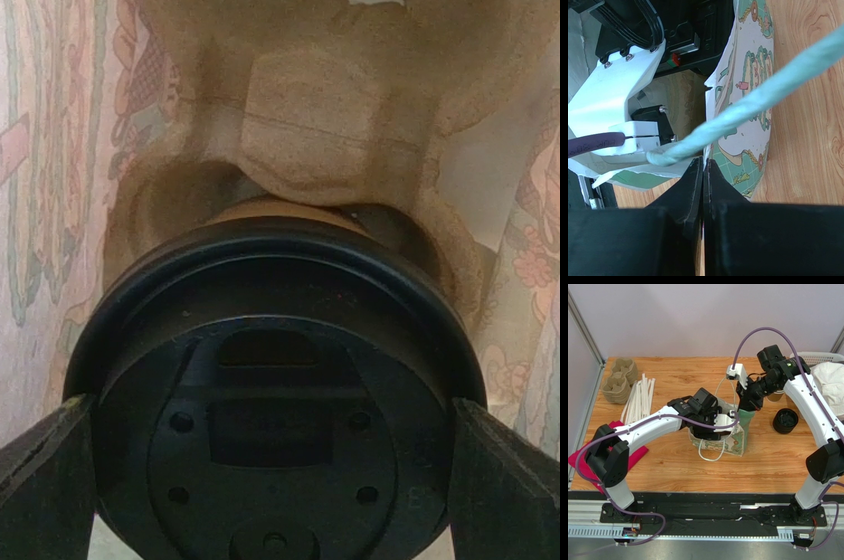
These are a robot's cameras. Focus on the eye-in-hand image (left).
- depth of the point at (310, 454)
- It's about 0.137 m away.
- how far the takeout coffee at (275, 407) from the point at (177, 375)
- Estimated: 0.019 m.
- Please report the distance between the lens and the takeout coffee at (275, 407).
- It's about 0.134 m away.
